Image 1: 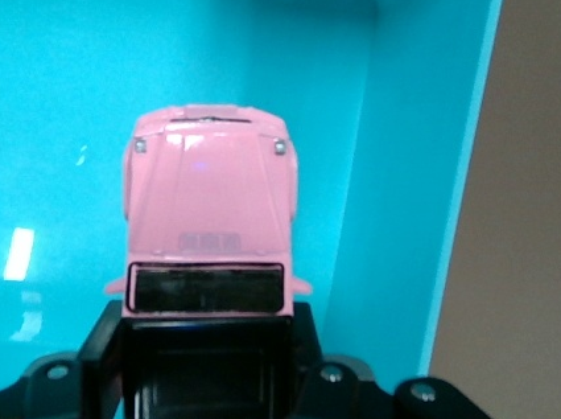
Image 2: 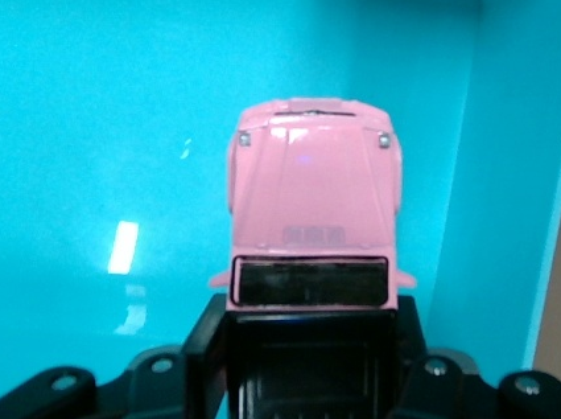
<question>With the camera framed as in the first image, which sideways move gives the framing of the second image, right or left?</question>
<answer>left</answer>
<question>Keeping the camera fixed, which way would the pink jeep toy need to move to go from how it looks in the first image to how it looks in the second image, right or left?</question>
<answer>right</answer>
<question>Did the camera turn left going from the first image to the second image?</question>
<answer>yes</answer>
